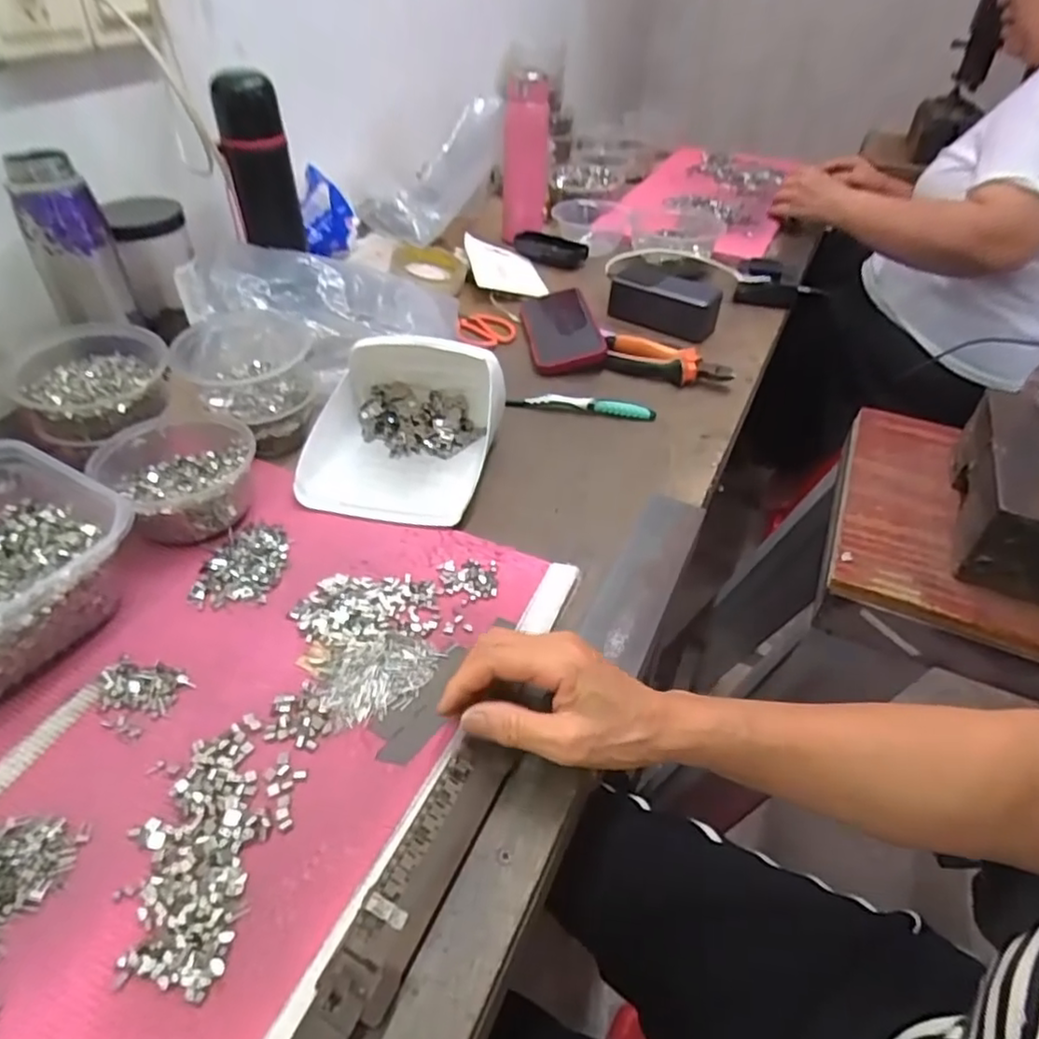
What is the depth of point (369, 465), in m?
0.530
